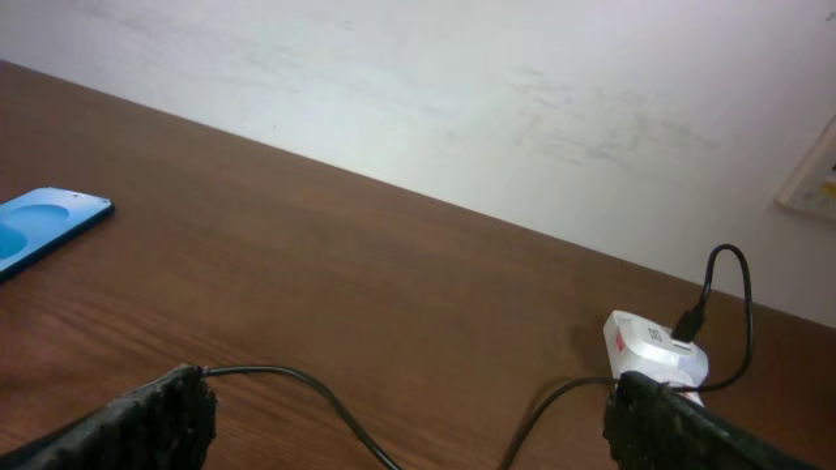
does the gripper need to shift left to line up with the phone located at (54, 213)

Yep

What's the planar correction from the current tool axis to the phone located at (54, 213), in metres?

Left: 0.329 metres; down: 0.070 metres

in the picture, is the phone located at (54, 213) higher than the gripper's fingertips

Yep

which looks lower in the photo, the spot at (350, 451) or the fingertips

The spot at (350, 451)

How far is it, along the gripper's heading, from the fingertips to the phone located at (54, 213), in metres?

0.280 metres

